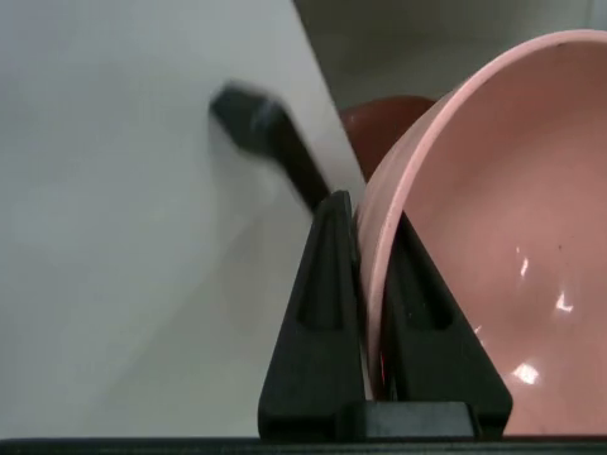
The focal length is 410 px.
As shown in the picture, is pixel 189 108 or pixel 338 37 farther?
pixel 338 37

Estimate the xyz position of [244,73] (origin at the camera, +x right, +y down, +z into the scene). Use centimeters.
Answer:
(-1.8, -4.9, 13.7)

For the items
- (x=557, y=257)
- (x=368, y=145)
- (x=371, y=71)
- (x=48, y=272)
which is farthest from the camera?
(x=371, y=71)

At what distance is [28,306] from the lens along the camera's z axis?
111mm

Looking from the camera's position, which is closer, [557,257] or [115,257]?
[115,257]

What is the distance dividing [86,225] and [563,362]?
186 millimetres

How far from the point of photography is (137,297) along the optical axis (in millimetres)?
132

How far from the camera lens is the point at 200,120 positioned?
0.13 m

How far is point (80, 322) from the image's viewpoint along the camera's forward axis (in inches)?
4.79

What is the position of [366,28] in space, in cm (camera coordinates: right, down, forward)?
(9.5, -29.7, 62.6)

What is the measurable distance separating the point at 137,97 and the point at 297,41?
0.06 meters

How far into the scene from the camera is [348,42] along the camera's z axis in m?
0.67

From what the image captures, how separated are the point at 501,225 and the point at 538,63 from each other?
0.241ft

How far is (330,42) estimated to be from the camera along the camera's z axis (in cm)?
68.8

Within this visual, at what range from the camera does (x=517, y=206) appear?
16.8 centimetres

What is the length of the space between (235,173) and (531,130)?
0.352 feet

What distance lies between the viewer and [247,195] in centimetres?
15.4

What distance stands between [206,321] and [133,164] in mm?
66

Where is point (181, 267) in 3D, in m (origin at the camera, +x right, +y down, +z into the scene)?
(-0.040, 0.013, 0.141)

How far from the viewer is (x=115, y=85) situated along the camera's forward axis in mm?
113

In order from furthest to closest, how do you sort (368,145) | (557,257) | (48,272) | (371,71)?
(371,71), (368,145), (557,257), (48,272)

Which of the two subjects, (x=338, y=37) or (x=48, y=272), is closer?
(x=48, y=272)

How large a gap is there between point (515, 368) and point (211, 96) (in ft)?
0.53
